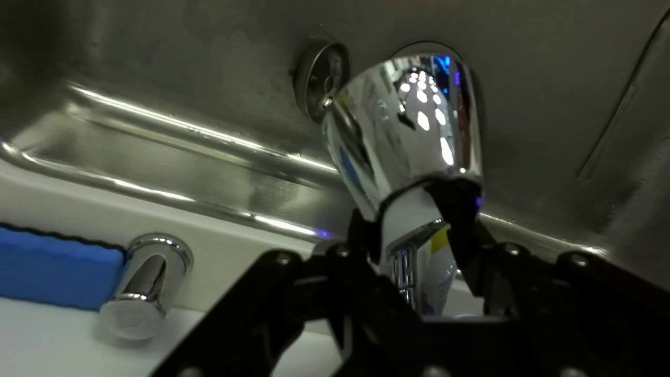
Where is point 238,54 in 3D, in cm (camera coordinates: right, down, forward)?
(-10.1, -13.8, 39.1)

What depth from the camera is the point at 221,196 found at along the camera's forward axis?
35.0 centimetres

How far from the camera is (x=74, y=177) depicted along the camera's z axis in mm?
295

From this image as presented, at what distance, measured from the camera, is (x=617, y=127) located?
0.480 m

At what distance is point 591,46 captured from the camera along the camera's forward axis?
0.429 metres

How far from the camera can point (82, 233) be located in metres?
0.305

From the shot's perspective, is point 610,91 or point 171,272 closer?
point 171,272

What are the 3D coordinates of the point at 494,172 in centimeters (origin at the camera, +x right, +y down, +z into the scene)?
(20.0, -2.3, 49.3)

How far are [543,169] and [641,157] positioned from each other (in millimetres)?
132

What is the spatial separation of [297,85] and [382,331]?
0.335 metres

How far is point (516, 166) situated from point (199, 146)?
1.263 feet

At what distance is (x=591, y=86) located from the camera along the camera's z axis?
17.79 inches

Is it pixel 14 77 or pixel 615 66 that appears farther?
pixel 615 66

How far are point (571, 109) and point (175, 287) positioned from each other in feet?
1.545

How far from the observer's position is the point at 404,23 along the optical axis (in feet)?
1.298

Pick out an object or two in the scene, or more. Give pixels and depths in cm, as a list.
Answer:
- silver cylinder (146,288): 26.5 cm

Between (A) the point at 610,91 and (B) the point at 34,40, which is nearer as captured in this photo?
(B) the point at 34,40

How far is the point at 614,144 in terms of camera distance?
490 mm
